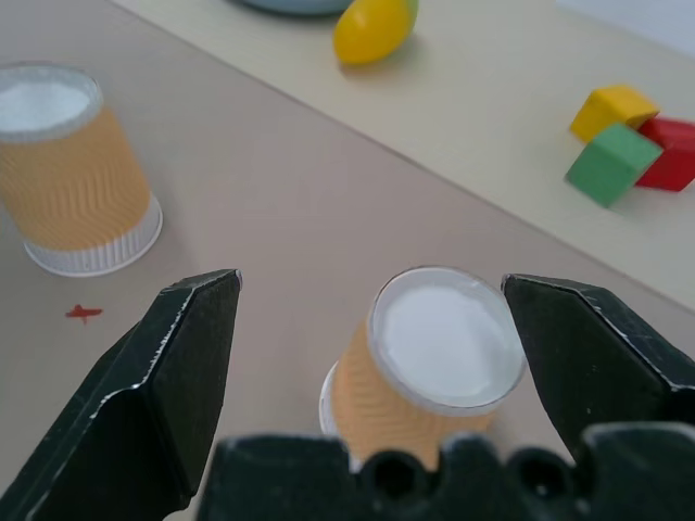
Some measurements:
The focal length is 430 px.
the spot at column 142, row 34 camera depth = 37.5 cm
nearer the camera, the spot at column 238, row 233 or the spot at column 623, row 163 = the spot at column 238, row 233
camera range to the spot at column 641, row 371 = 6.2 cm
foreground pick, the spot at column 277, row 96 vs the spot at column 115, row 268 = the spot at column 115, row 268
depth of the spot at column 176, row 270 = 23.6 cm
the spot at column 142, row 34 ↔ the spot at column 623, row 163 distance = 40.2 cm
